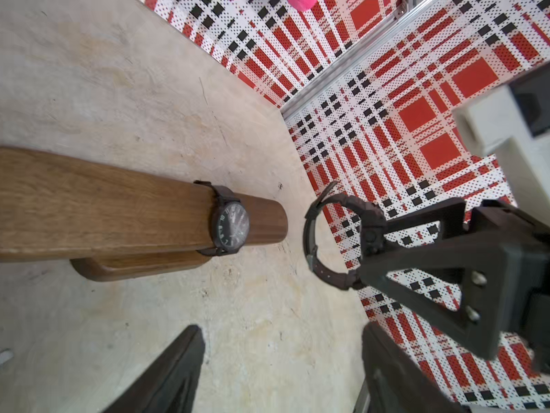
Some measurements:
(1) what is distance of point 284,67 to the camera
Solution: Approx. 68.6cm
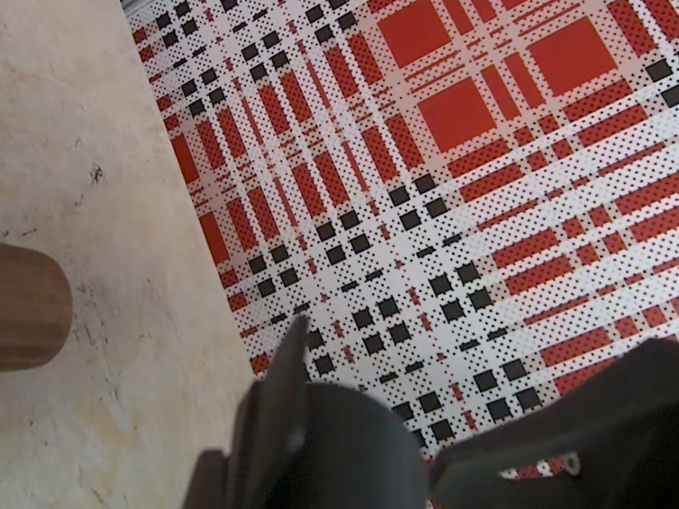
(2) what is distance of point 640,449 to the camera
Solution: Approx. 17.9cm
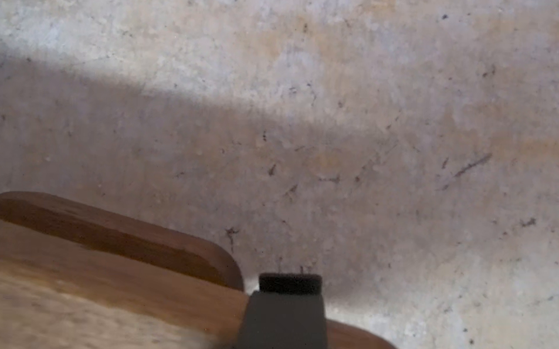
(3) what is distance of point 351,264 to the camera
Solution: Approx. 18.2cm
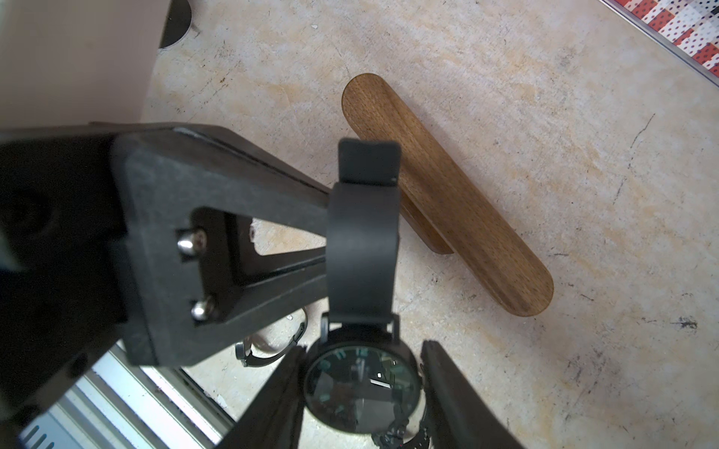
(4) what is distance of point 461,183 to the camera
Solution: Approx. 22.3cm
